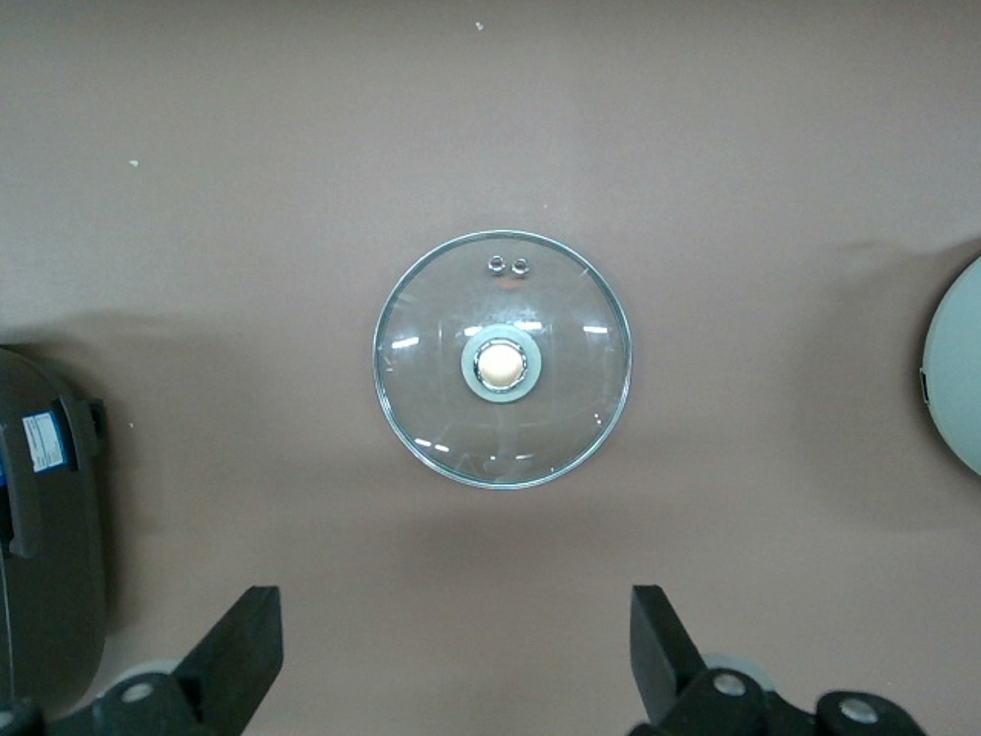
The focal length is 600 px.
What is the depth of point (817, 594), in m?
0.566
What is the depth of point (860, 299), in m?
0.541
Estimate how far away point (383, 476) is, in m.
0.566
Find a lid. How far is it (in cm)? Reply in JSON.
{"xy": [501, 336], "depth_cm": 51.7}
